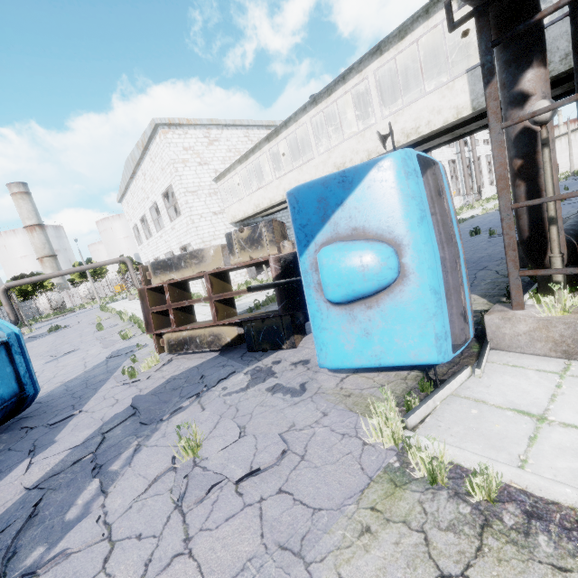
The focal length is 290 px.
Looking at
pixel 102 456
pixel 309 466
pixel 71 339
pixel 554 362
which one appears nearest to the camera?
pixel 309 466

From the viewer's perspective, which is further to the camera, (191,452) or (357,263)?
(191,452)

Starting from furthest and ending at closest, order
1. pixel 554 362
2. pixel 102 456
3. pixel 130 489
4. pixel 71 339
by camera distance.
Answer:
pixel 71 339 → pixel 102 456 → pixel 554 362 → pixel 130 489

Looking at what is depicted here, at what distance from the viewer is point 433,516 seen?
2486 millimetres

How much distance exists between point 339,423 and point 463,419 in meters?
1.51

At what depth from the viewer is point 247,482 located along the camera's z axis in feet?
11.1

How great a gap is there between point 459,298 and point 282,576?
407cm

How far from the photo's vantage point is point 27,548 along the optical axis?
327 cm

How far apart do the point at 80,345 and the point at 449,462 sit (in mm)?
17104

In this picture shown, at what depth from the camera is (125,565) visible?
9.11 feet

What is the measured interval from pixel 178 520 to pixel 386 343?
313 cm

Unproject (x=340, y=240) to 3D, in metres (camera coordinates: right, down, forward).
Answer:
(0.71, -0.66, 3.94)

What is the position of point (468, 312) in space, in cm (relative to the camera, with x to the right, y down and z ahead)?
(281, 37, 452)

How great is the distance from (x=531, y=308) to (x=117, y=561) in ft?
20.0

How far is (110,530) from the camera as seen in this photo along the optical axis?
10.6 feet

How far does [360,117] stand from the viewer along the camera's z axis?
46.0 ft

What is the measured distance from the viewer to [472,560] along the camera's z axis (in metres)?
2.12

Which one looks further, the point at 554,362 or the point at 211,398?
the point at 211,398

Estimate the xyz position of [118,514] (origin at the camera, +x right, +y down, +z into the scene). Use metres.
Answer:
(-2.01, 2.66, 3.41)

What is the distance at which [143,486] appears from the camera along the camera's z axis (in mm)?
3713

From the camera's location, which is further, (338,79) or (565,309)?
(338,79)

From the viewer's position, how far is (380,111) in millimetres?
9695

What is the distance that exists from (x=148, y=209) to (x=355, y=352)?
85.0ft
